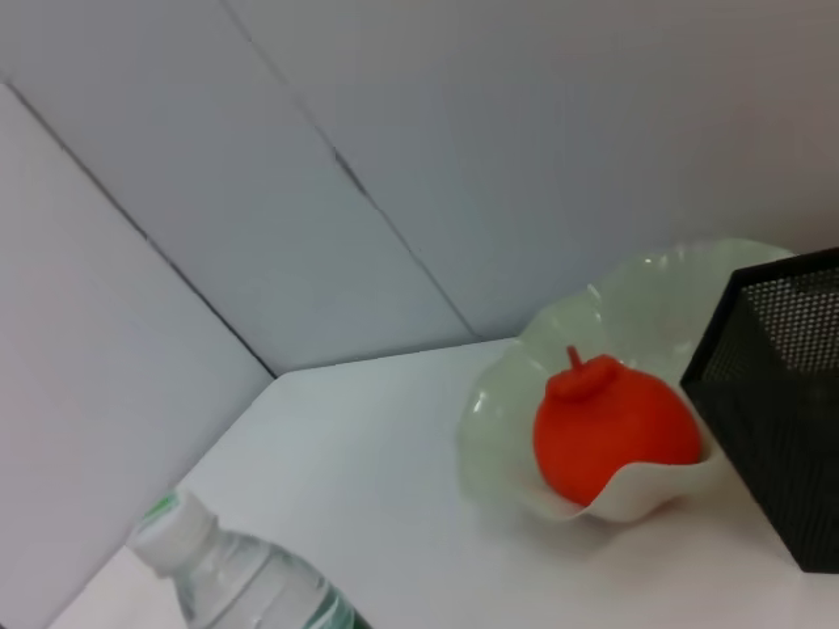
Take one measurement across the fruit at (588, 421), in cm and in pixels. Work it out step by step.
True size: about 7.9 cm
Endpoints: (534, 443), (672, 389)
Size in the image = sqrt((672 - 534)^2 + (443 - 389)^2) = 148 px
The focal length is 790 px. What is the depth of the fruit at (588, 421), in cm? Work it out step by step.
Distance = focal length * true size / size in the image = 790 * 7.9 / 148 = 42.2 cm
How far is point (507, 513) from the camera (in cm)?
49.4
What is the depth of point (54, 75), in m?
0.81
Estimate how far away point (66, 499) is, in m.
0.85
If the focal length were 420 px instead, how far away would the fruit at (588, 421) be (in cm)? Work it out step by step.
Distance = focal length * true size / size in the image = 420 * 7.9 / 148 = 22.4 cm
